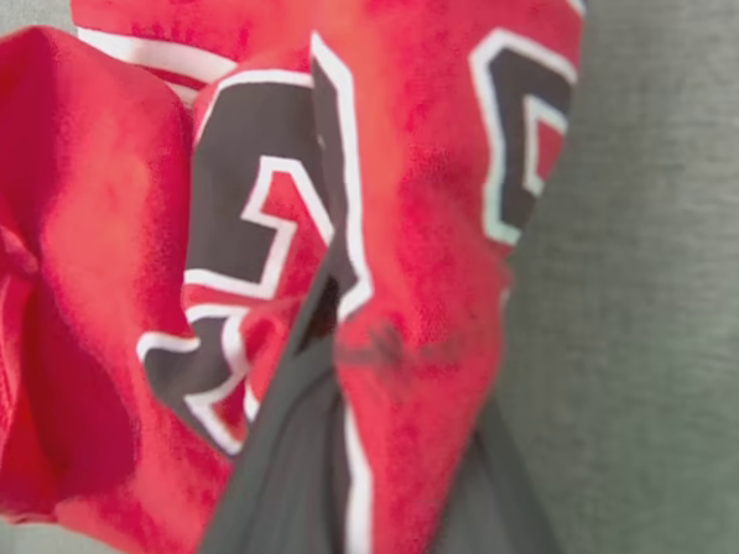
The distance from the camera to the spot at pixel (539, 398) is 13 cm.
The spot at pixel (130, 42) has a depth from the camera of 17 cm.
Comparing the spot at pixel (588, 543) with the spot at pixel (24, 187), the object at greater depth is the spot at pixel (24, 187).
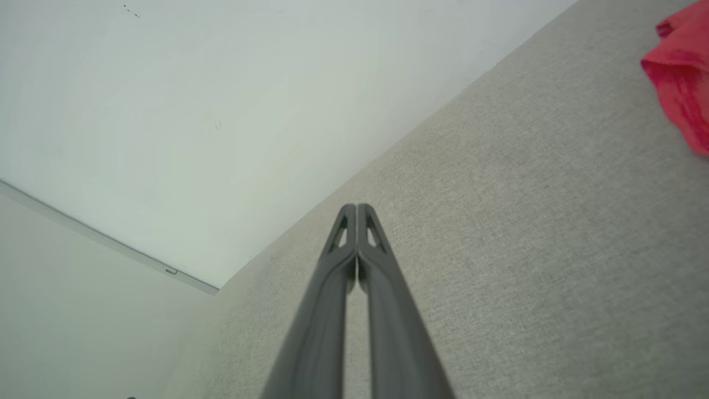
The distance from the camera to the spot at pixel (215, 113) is 63 cm.
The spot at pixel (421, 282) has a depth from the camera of 23 cm.
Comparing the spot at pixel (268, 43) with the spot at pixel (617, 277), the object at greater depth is the spot at pixel (268, 43).
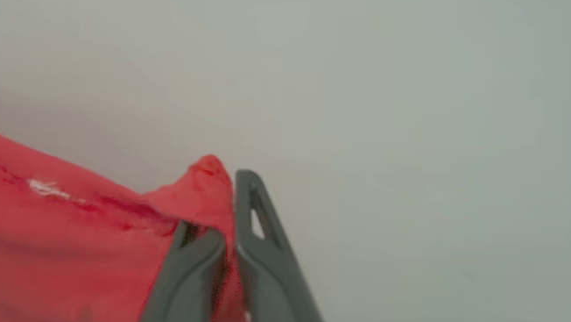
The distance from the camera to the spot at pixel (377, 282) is 29 cm.
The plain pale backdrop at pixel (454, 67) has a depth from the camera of 22 cm.
